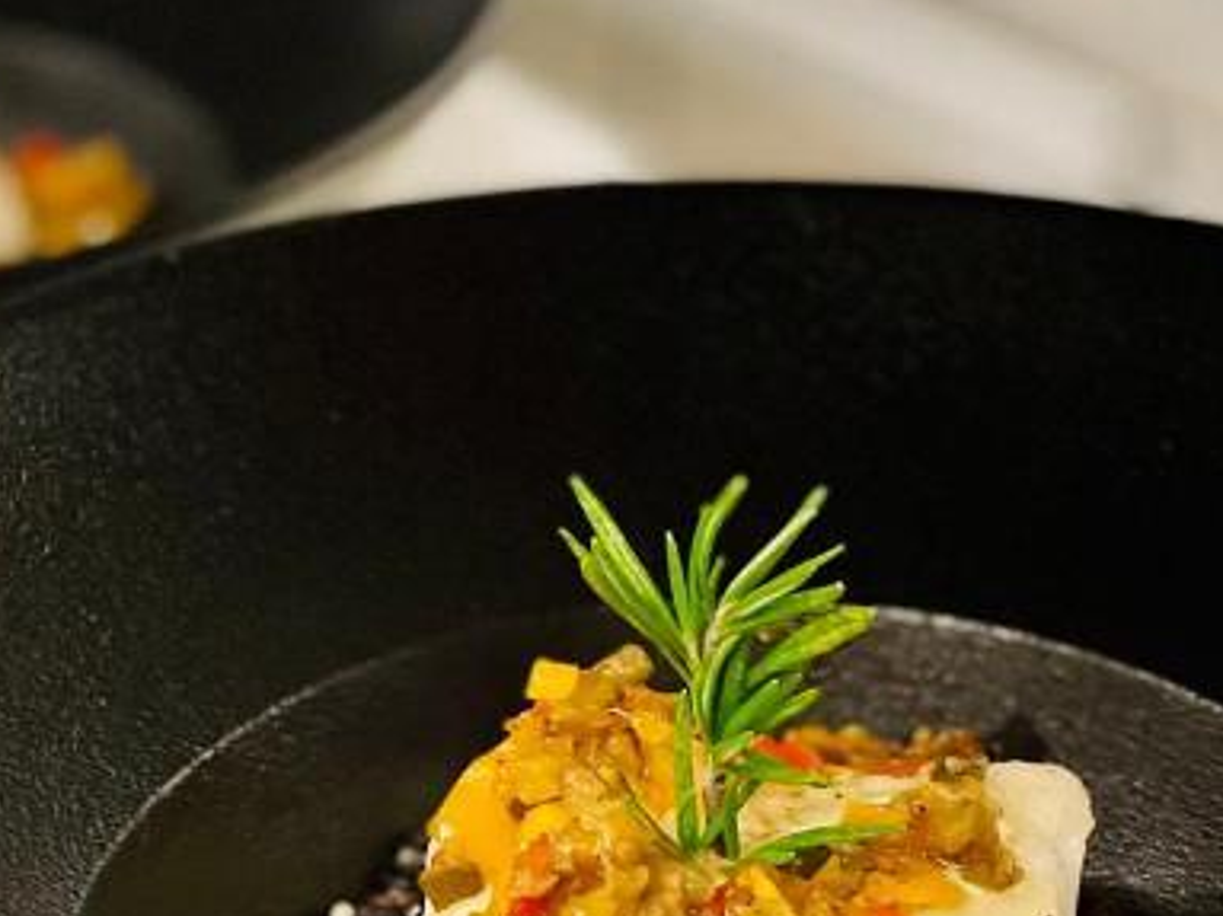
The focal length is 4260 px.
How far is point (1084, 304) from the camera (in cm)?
62.1
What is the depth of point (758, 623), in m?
0.550
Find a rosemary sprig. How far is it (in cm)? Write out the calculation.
Location: (729, 662)
Endpoints: (700, 512), (780, 863)
Span in the image = sqrt((780 - 700)**2 + (863 - 512)**2) = 360 px
True span ~ 4.7 cm
Depth = focal length * true span / span in the image = 4260 * 4.7 / 360 = 55.6 cm
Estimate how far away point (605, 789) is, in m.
0.552
